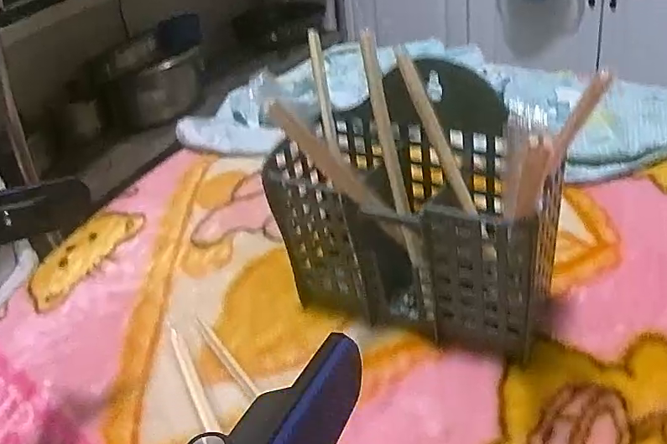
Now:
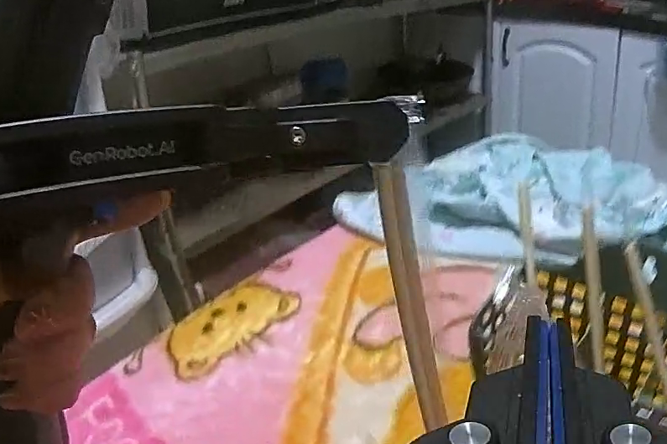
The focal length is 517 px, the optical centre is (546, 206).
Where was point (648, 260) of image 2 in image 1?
[431, 81]
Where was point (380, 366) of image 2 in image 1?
[213, 259]
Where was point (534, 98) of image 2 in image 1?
[389, 26]
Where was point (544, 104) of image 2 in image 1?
[398, 31]
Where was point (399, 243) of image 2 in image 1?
moved
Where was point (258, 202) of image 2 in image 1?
[123, 162]
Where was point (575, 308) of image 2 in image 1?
[375, 148]
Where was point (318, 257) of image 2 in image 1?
[163, 179]
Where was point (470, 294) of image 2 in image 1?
hidden
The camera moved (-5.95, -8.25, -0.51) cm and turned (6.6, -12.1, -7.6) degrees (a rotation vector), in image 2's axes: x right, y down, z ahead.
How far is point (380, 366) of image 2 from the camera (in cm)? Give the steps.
Same point in image 1: (213, 259)
Lens distortion: too large to triangulate
Depth by eye ≈ 42.1 cm
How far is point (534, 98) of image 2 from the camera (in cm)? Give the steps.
Same point in image 1: (389, 26)
Lens distortion: too large to triangulate
Depth by eye ≈ 167.0 cm
